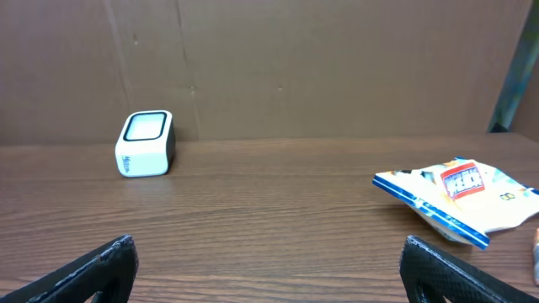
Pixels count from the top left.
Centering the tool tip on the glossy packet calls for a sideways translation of 26.8 centimeters to the right.
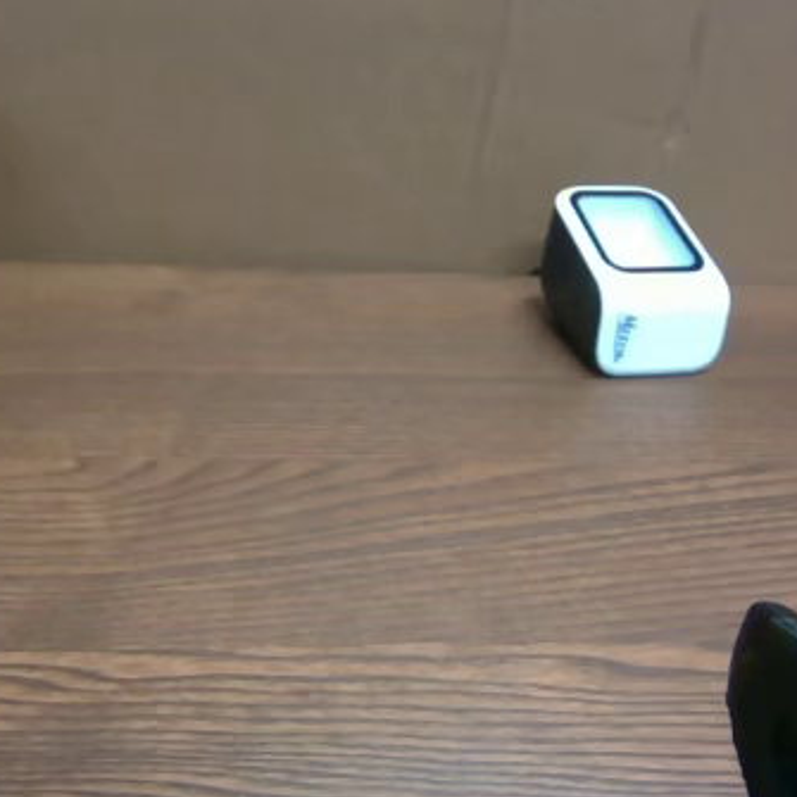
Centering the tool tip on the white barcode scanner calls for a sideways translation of 19.7 centimeters to the right.
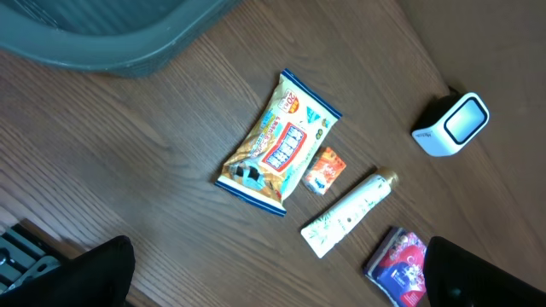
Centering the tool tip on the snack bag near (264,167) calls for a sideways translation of 1.6 centimeters to the left.
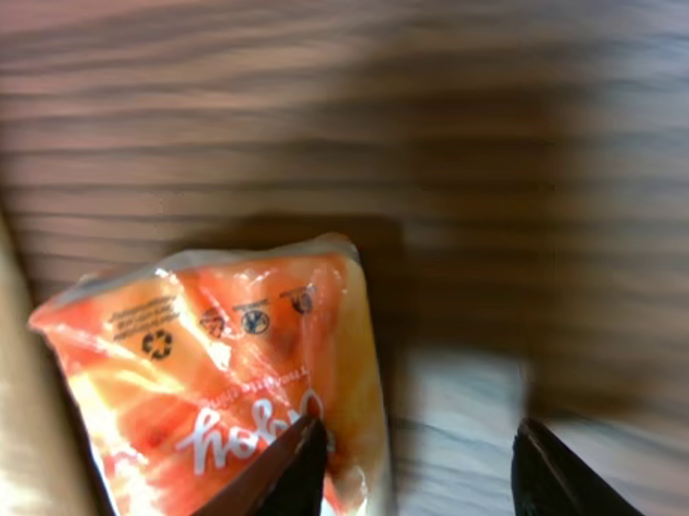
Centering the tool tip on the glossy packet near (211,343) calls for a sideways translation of 3.9 centimeters to the left.
